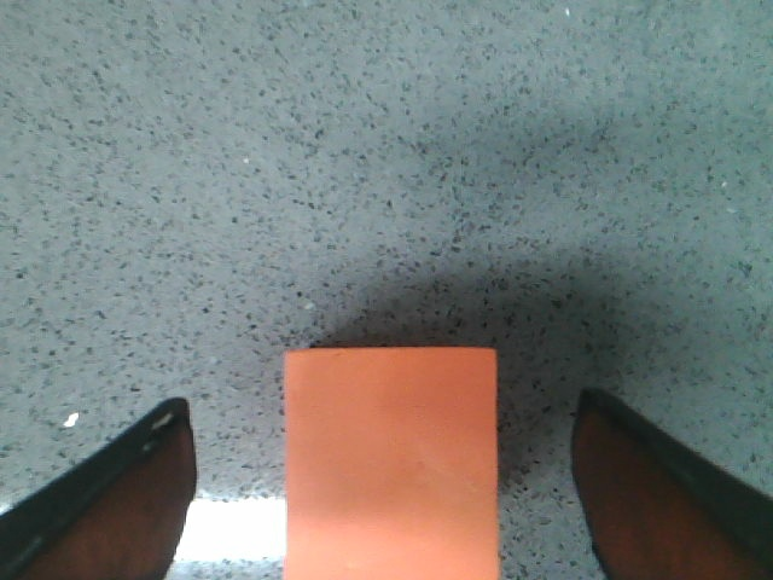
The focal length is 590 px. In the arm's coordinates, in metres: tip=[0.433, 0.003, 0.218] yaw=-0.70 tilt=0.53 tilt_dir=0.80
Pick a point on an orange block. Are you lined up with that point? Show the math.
Orange block: pixel (393, 425)
Spot straight below the gripper: (390, 421)
Offset right in the image: about 0.001 m
Offset up in the image: about -0.002 m
Image right, in the arm's axes = (cos(yaw), sin(yaw)) = (cos(-0.70), sin(-0.70)) = (0.765, -0.644)
Image up, in the arm's axes = (-sin(yaw), cos(yaw)) = (0.644, 0.765)
Move = offset right * image right + offset up * image up = 0.001 * (0.765, -0.644) + (-0.002) * (0.644, 0.765) = (-0.001, -0.002) m
Target = tip + move = (0.433, 0.003) + (-0.001, -0.002) = (0.432, 0.001) m
Distance to move = sqrt((-0.001)^2 + (-0.002)^2) = 0.002 m
Lined up (within 0.02 m)? 0.002 < 0.02, so yes
